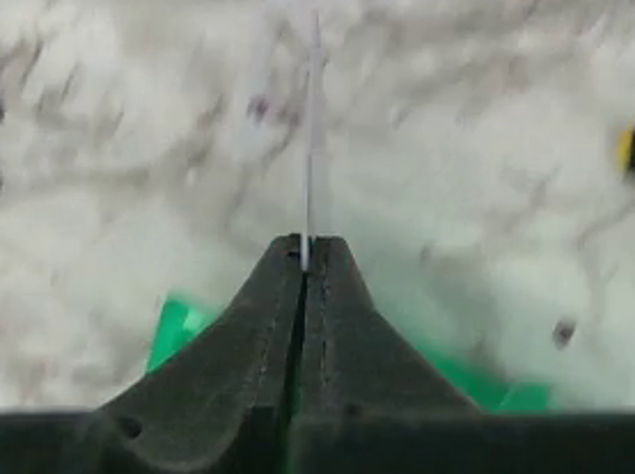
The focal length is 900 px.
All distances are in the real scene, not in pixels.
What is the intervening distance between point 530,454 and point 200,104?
36.9cm

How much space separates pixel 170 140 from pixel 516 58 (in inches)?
6.31

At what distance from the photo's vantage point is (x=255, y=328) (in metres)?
0.10

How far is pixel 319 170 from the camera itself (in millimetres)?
372

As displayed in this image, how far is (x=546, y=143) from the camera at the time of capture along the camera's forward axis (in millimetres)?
328

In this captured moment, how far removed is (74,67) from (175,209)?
0.273 ft

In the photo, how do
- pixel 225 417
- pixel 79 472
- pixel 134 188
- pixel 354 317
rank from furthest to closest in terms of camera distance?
pixel 134 188, pixel 354 317, pixel 225 417, pixel 79 472

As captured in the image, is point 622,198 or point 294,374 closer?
point 294,374

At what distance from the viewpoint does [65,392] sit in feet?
1.51

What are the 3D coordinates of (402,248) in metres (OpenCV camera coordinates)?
(0.034, 0.004, 0.364)

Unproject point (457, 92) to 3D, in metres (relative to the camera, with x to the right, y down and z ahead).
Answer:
(0.053, -0.055, 0.339)

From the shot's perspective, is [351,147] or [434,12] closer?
[434,12]

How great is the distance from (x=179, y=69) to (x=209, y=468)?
1.174 ft

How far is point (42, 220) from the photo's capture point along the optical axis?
1.460ft

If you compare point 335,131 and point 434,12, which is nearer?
point 434,12

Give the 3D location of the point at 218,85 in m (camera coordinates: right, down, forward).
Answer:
(-0.043, -0.065, 0.385)

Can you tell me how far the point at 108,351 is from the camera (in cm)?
44.3

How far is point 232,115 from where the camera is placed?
0.39 m

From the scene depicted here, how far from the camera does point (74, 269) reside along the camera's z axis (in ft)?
1.45

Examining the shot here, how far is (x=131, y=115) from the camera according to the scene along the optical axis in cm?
40.8

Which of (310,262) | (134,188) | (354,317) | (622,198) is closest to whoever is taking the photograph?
(354,317)

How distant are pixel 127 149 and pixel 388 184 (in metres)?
0.13

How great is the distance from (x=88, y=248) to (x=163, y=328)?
128 mm
